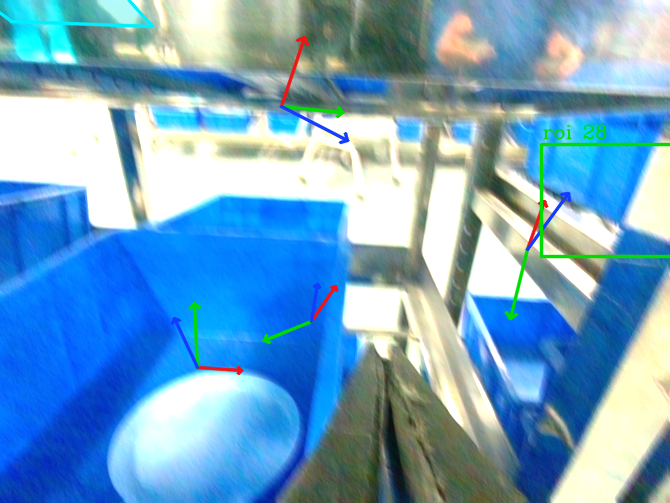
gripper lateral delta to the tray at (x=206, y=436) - left 15.8cm
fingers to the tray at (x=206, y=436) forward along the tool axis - 21.8cm
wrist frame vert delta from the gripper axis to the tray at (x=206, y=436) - down 32.2cm
